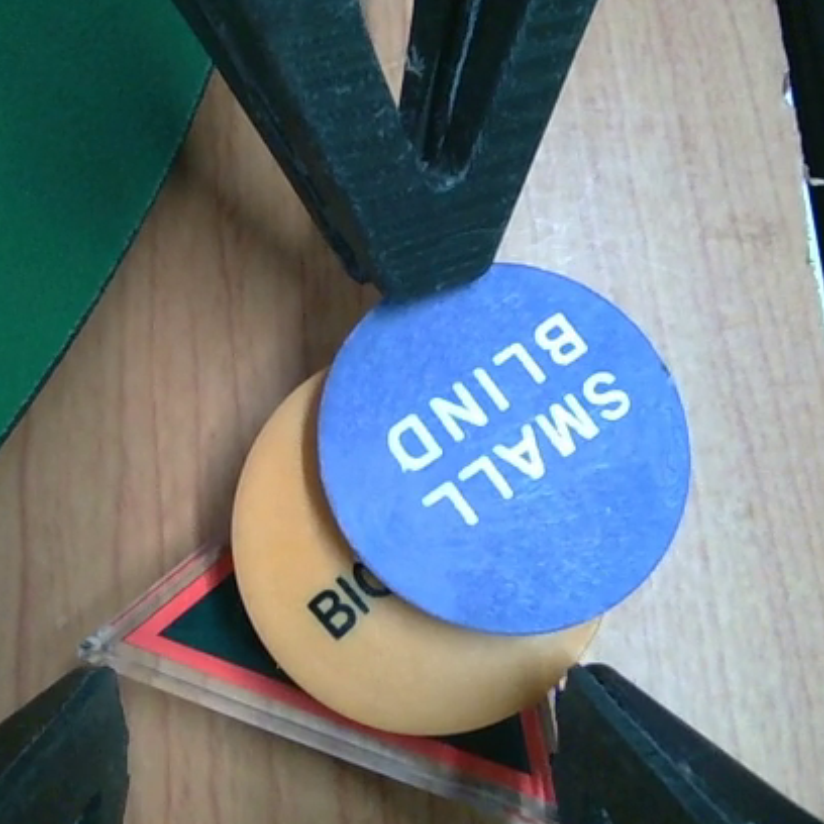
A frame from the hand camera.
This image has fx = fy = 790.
Would the dark red-edged triangle survive a crop that discards the left half of the image?
1. no 2. yes
Answer: 1.
If this photo were rotated a full 360 degrees, would the purple-blue chip seen at 505,457 end up to the left or right of the dark red-edged triangle?
1. left 2. right
Answer: 2.
